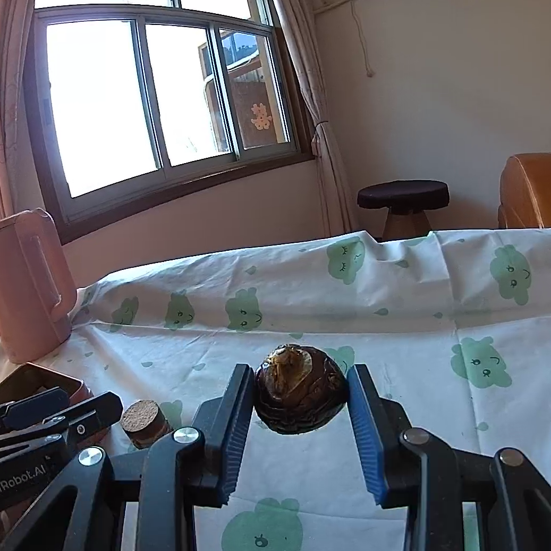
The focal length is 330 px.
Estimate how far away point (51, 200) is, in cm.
91.9
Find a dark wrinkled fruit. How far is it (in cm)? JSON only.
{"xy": [301, 387], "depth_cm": 11.2}
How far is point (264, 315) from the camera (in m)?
0.348
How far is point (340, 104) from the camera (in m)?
2.225
